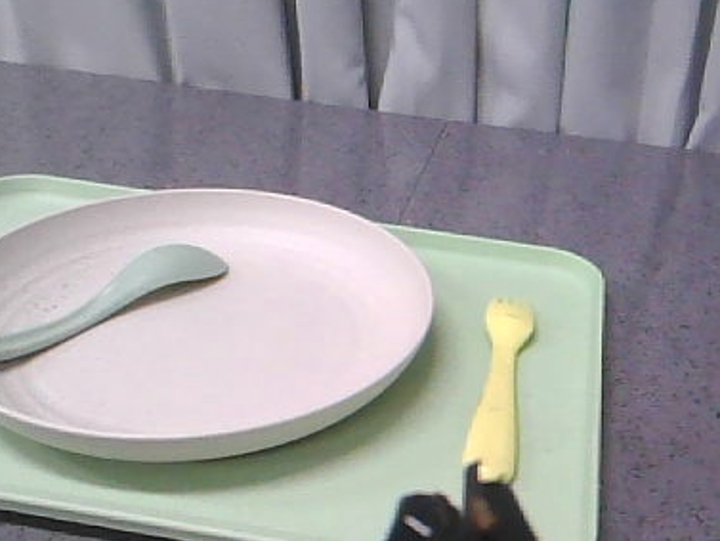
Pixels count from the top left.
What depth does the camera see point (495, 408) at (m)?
It's 0.418m away.
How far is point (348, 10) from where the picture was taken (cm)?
The depth is 77.4cm.
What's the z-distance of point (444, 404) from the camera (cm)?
Approximately 42.9cm.
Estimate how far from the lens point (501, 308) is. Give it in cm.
Point (501, 308) sits about 49.2cm away.
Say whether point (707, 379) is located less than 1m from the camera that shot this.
yes
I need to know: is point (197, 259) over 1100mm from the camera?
no
